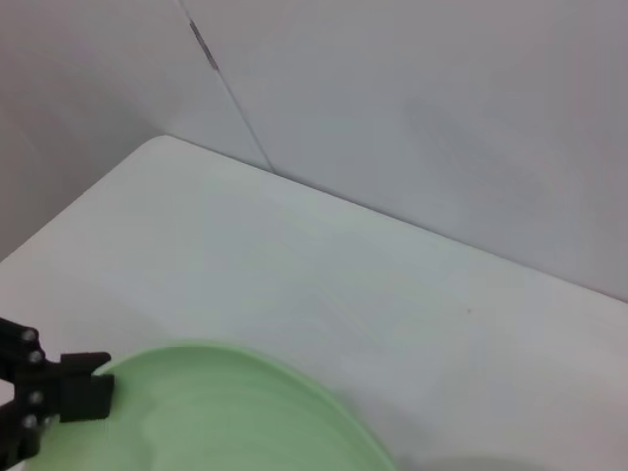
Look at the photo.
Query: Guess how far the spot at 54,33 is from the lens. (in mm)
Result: 817 mm
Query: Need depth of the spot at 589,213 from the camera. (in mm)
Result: 401 mm
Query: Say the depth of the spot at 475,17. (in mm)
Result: 352 mm
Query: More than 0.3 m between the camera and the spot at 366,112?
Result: Yep
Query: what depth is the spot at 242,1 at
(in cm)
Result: 49.1 cm
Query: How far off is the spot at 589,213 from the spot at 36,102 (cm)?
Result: 94.1 cm
